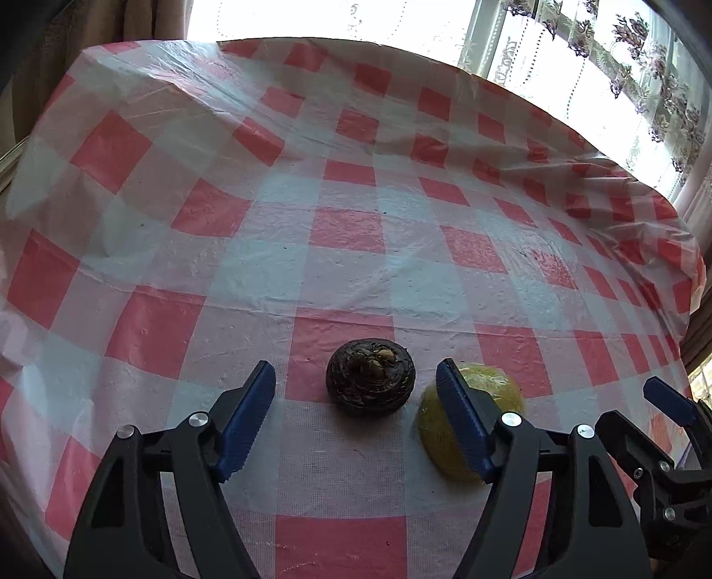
Input: Would sliding the dark brown round fruit seen at x=370, y=377 leftward in the image start closing the horizontal gap to the yellow-green fruit seen at x=503, y=384?
Output: no
Input: Which side edge of the image is the dark brown round fruit seen at x=370, y=377 not nearer to than the yellow-green fruit seen at x=503, y=384, left or right?
Output: right
